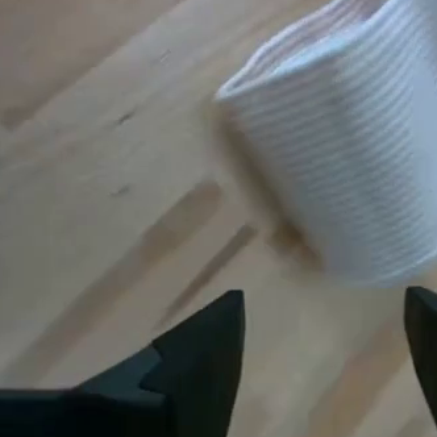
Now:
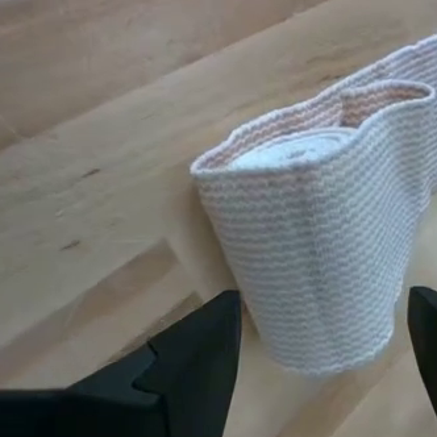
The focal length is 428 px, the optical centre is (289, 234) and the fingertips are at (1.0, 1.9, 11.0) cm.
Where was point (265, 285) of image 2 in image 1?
[313, 197]
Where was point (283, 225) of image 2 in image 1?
[319, 128]
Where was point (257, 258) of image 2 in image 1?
[300, 170]
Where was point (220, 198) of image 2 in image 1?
[252, 116]
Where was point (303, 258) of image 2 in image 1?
[345, 161]
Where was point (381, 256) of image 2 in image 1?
[430, 147]
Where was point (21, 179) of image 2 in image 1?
[62, 134]
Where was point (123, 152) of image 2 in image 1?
[149, 92]
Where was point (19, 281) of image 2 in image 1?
[80, 232]
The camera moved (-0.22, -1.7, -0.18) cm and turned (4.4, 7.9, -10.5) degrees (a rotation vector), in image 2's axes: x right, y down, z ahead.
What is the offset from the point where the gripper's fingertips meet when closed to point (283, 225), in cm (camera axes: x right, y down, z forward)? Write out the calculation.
In image 1: (319, 128)
Lens distortion: small
Without the rotation = (319, 128) rotated by (-4.4, -7.9, 10.5) degrees = (276, 164)
Parallax in y = 164 - 225 = -61 px
Pixels from centre = 164 - 234 = -70 px
Depth = (focal length × move down - pixels from centre × move ahead) / parallax = (428 × (-1.7) - (-70) × (-0.18)) / (-61) = (-727.6 - 12.6) / (-61) = -740.2 / (-61) = 12.1 cm
Right of the camera = (x - centre x) × depth / focal length = (283 - 289) × 12.1 / 428 = -0.2 cm
Down from the camera = (y - centre y) × depth / focal length = (225 - 234) × 12.1 / 428 = -0.3 cm
From the fingertips = (right, down, depth) - fingertips = (-0.2, -0.3, 12.1) - (1.0, 1.9, 11.0) = (-1.2, -2.2, 1.1) cm
Would closing now pinch that exact spot? no
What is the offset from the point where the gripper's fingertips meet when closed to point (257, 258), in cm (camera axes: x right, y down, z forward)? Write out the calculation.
In image 1: (300, 170)
Lens distortion: small
Without the rotation = (300, 170) rotated by (-4.4, -7.9, 10.5) degrees = (250, 201)
Parallax in y = 201 - 258 = -57 px
Pixels from centre = 201 - 234 = -33 px
Depth = (focal length × move down - pixels from centre × move ahead) / parallax = (428 × (-1.7) - (-33) × (-0.18)) / (-57) = (-727.6 - 5.94) / (-57) = -733.54 / (-57) = 12.9 cm
Right of the camera = (x - centre x) × depth / focal length = (257 - 289) × 12.9 / 428 = -1.0 cm
Down from the camera = (y - centre y) × depth / focal length = (258 - 234) × 12.9 / 428 = 0.7 cm
From the fingertips = (right, down, depth) - fingertips = (-1.0, 0.7, 12.9) - (1.0, 1.9, 11.0) = (-2.0, -1.2, 1.9) cm
Would closing now pinch that exact spot? no
